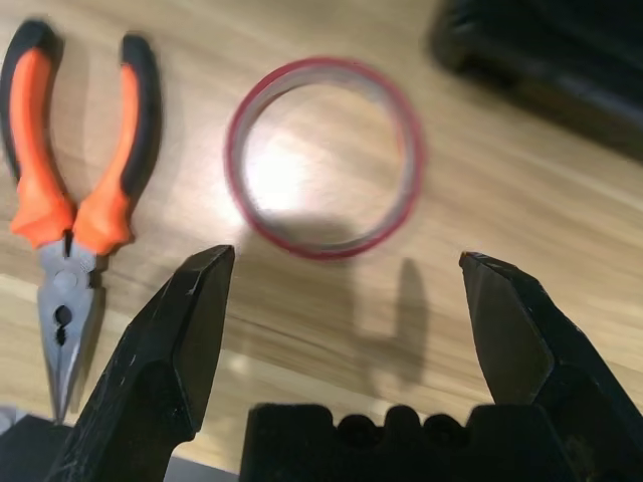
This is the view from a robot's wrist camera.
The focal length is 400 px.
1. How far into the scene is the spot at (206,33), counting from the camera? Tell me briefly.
Roughly 7.3 inches.
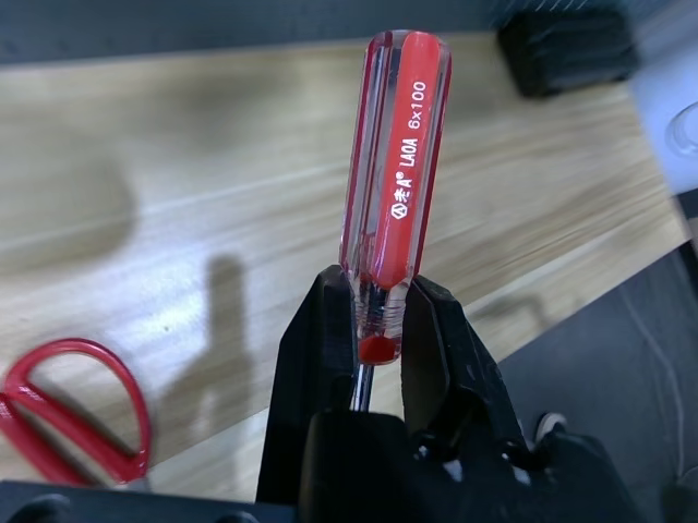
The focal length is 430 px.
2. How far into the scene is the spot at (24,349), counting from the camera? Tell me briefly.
Roughly 8.8 inches.
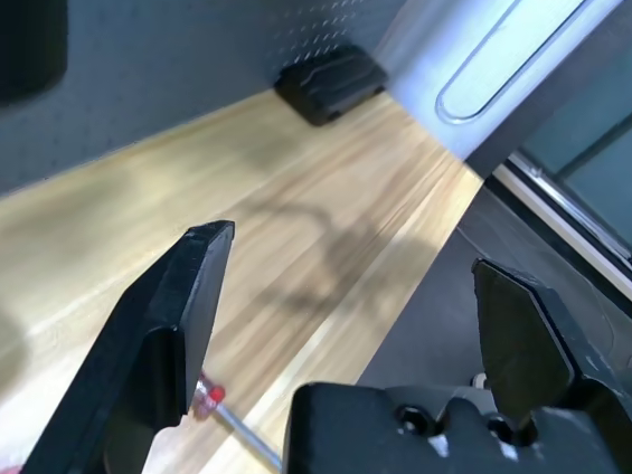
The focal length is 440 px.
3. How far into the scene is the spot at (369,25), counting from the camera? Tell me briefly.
Roughly 25.8 inches.
